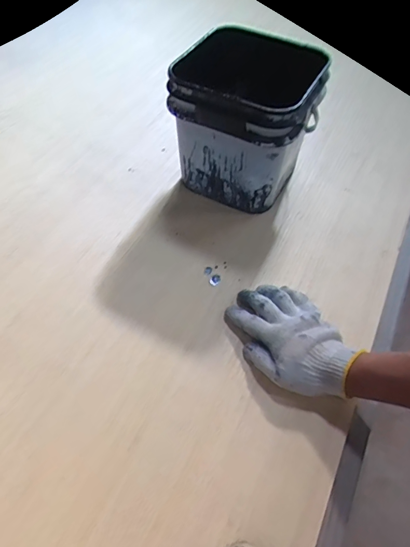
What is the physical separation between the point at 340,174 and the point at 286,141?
0.816ft

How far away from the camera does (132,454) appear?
0.47m

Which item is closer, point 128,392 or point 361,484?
point 128,392

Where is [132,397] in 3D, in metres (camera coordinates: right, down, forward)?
(-0.091, 0.155, 0.505)

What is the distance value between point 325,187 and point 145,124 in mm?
376

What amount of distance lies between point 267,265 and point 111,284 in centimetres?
24.1

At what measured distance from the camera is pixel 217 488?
0.45 metres

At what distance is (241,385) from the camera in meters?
0.52

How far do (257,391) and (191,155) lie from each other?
376 mm

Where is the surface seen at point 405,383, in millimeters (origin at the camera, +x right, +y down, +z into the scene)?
(209, 114, 420)

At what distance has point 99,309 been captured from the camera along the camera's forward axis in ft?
1.89

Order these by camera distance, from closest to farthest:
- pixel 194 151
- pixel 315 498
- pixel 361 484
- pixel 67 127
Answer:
1. pixel 315 498
2. pixel 194 151
3. pixel 67 127
4. pixel 361 484

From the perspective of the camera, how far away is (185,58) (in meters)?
0.58

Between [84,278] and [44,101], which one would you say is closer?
[84,278]

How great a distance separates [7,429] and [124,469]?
151 mm

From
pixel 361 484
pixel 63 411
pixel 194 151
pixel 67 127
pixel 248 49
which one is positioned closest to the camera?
pixel 63 411

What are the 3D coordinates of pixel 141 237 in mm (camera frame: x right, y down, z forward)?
(-102, -58, 647)

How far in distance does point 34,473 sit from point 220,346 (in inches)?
10.45

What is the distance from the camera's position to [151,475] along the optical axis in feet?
1.49

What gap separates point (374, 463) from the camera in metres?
1.36

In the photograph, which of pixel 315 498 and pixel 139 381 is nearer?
pixel 315 498

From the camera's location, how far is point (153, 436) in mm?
478

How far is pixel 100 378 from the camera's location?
1.696ft
